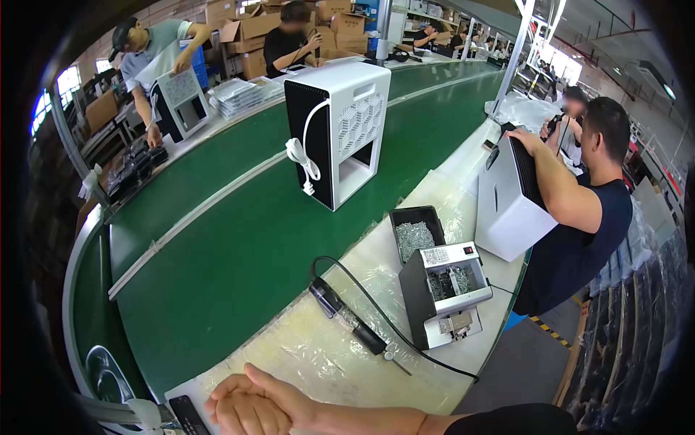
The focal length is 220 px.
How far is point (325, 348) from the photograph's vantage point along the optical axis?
0.382 m

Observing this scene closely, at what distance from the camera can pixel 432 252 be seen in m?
0.375

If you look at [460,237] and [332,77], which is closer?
[332,77]

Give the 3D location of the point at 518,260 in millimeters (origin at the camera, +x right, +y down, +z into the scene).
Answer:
(467, 140, 539)

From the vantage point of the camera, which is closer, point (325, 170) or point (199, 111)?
point (325, 170)

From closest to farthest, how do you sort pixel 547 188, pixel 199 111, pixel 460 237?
pixel 547 188 < pixel 460 237 < pixel 199 111

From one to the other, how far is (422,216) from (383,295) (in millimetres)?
234

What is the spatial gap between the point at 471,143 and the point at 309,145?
0.795 metres

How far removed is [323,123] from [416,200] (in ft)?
1.174

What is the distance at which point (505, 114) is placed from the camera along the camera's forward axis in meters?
1.015

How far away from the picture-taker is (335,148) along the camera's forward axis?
45.0 cm

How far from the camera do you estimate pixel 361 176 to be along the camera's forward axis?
674 millimetres

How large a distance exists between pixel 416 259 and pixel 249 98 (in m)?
1.073

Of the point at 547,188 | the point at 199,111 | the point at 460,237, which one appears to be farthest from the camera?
the point at 199,111

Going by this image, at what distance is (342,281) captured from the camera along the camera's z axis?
47.3 centimetres

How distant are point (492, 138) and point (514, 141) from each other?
0.520m

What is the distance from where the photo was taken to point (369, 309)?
0.443 m

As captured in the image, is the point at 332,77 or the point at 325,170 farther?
the point at 325,170

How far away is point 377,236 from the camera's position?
1.806 feet

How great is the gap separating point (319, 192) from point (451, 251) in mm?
347

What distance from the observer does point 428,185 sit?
67.7cm

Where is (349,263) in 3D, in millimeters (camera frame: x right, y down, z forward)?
(-32, 115, 503)

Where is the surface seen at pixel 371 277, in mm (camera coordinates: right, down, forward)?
(19, 145, 492)
